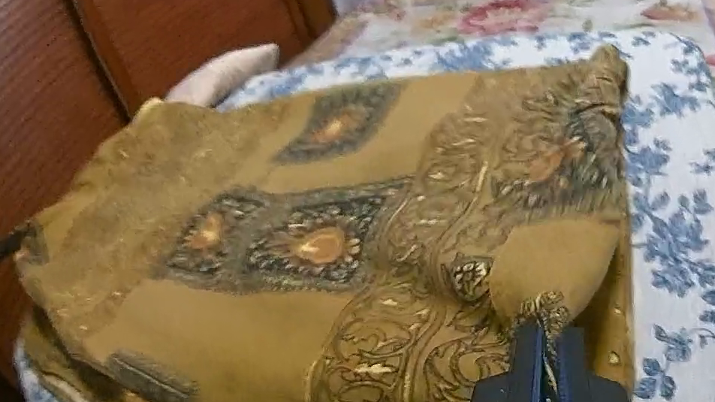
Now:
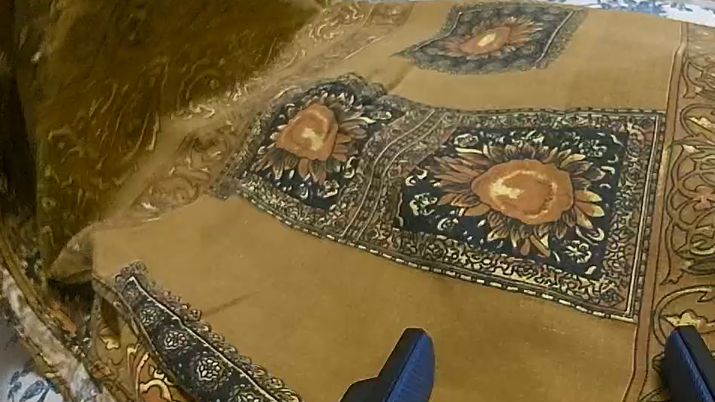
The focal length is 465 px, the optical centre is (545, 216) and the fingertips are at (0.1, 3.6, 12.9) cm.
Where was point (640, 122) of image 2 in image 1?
[396, 186]
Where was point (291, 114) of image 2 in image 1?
[198, 222]
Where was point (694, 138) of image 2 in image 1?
[427, 189]
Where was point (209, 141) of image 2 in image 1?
[152, 245]
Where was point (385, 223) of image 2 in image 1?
[239, 274]
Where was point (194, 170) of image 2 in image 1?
[142, 264]
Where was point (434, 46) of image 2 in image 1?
[299, 141]
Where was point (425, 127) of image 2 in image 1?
[274, 212]
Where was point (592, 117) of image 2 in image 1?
[368, 189]
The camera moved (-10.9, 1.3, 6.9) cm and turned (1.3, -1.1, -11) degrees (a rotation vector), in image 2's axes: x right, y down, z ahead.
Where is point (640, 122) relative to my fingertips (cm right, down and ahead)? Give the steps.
Same point in image 1: (396, 186)
Lens distortion: small
With the camera's turn undone = (396, 186) rotated by (-1.3, 1.1, 11) degrees = (413, 170)
Parallax in x = 413 - 640 = -227 px
Pixels from centre = 413 - 545 = -132 px
Depth = (focal length × move right - pixels from centre × move ahead) / parallax = (465 × (-10.9) - (-132) × 6.9) / (-227) = (-5068.5 - (-910.8)) / (-227) = -4157.7 / (-227) = 18.3 cm
Right of the camera = (x - centre x) × depth / focal length = (640 - 545) × 18.3 / 465 = 3.7 cm
Down from the camera = (y - centre y) × depth / focal length = (122 - 216) × 18.3 / 465 = -3.7 cm
Offset = (right, down, depth) - fingertips = (3.7, -3.7, 18.3) - (0.1, 3.6, 12.9) = (3.6, -7.3, 5.4) cm
Between the fingers? no
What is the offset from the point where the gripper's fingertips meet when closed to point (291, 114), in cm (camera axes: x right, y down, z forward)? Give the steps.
Same point in image 1: (198, 222)
Lens distortion: too large to triangulate
Estimated depth ≈ 19.0 cm
Right of the camera ≈ -11.9 cm
Down from the camera ≈ -4.8 cm
Offset = (right, down, depth) - fingertips = (-11.9, -4.8, 19.0) - (0.1, 3.6, 12.9) = (-12.0, -8.4, 6.1) cm
Between the fingers? no
